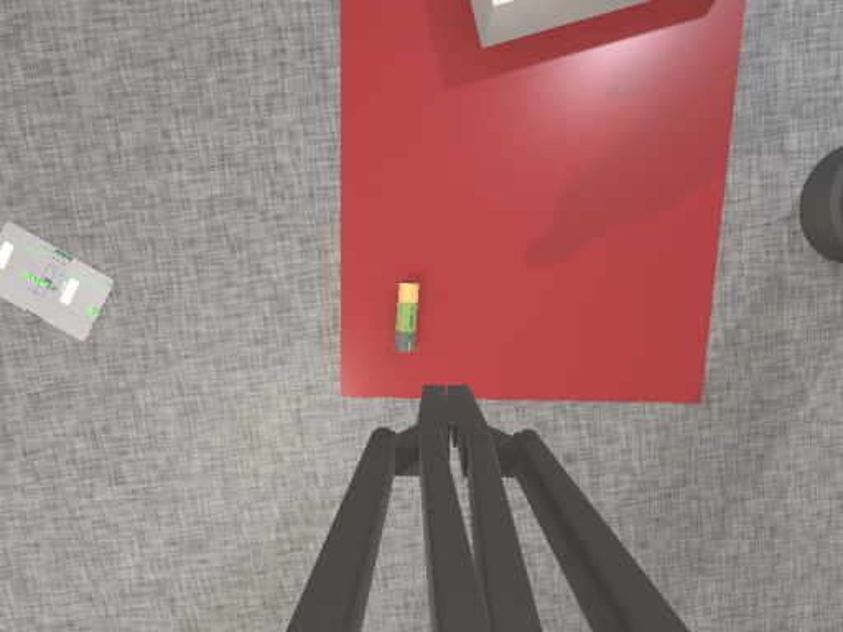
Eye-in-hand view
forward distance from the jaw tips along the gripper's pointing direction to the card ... 10.2 centimetres.
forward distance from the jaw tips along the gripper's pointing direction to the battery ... 9.2 centimetres.
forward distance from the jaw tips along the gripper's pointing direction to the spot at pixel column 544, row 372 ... 10.6 centimetres.
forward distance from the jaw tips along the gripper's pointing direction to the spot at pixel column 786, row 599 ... 9.9 centimetres.
